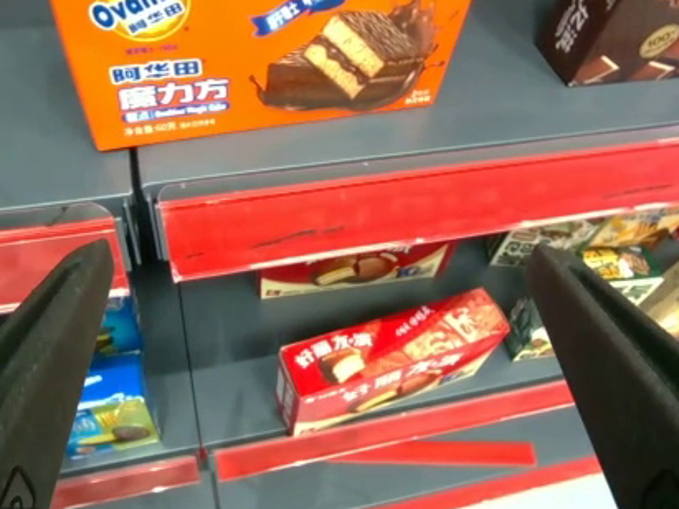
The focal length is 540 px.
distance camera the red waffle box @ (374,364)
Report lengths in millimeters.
535 millimeters.
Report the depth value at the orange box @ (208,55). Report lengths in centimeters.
22.9 centimeters.
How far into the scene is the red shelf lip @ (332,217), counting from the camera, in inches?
10.5 inches.
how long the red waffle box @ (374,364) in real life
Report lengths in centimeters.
25.7 centimeters.
